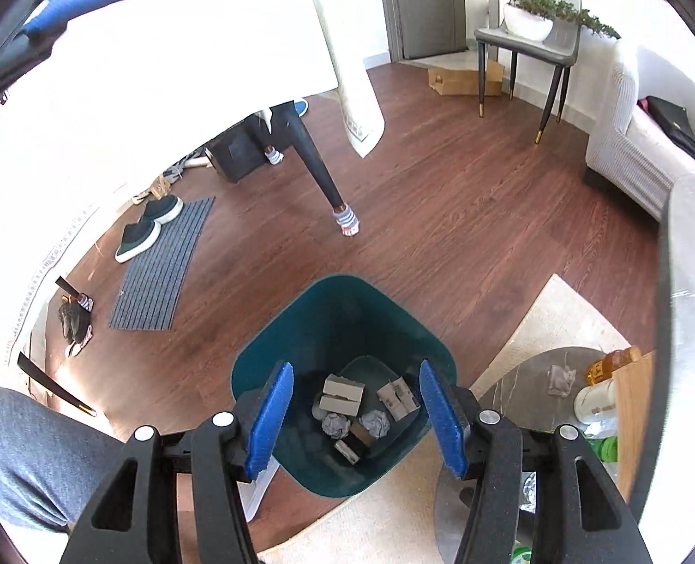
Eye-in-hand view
**Question:** So which is further, the crumpled tissue at x=560, y=379 or the spot at x=369, y=404?
**Answer:** The spot at x=369, y=404.

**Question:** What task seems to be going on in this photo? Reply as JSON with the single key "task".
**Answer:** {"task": "putting rubbish into a bin"}

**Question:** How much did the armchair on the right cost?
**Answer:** The photo doesn't show what the armchair cost, so I can't tell.

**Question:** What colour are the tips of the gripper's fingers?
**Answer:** The gripper's fingertips are blue.

